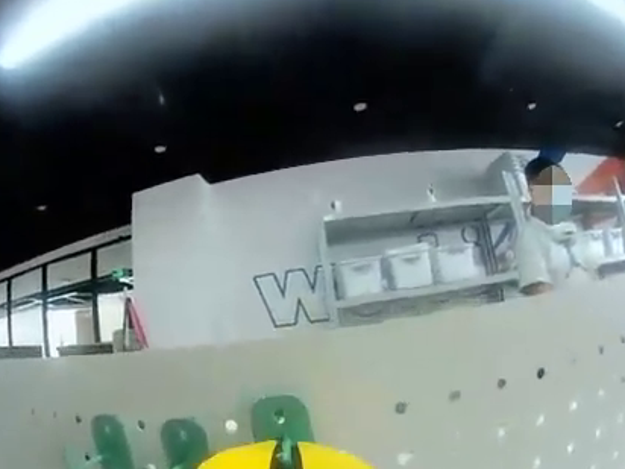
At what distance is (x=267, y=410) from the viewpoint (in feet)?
0.392

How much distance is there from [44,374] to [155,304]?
264.9 centimetres

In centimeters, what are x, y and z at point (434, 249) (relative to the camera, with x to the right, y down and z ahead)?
(78.9, 7.5, 197.6)

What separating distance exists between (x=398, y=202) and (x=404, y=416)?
8.974 ft

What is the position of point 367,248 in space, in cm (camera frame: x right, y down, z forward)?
(44.8, 10.3, 258.1)

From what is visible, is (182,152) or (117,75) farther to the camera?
(182,152)

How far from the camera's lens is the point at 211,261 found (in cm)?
259.3

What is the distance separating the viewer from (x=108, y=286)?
3323 mm

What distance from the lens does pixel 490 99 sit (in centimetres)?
229.3

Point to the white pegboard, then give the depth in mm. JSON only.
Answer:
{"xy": [505, 451], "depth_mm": 108}

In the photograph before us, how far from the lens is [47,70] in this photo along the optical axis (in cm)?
127.8

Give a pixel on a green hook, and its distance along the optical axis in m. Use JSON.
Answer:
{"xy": [281, 418], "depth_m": 0.119}

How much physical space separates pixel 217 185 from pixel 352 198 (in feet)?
4.079

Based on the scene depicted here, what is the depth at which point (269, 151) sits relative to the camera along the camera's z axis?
8.854ft

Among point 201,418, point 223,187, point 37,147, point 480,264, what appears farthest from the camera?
point 223,187

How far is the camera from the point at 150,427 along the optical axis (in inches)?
4.79

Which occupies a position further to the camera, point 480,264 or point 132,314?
point 480,264

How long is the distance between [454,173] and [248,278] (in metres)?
2.105

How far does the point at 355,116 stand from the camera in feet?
8.001
